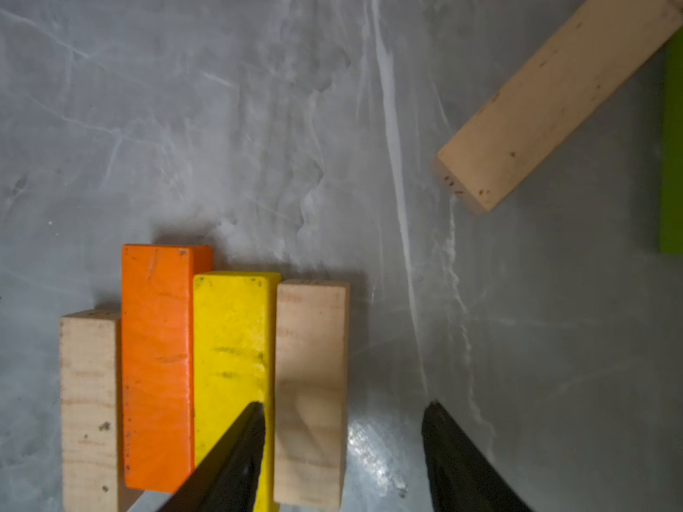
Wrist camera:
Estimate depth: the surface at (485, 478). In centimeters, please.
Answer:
Approximately 6.4 centimeters.
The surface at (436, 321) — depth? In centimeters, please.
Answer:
I'd estimate 11.0 centimeters.
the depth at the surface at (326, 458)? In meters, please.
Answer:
Its depth is about 0.103 meters.
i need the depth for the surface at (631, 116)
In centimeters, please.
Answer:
9.9 centimeters from the camera.
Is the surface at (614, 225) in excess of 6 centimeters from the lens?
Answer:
yep
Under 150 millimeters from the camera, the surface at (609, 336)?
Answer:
yep
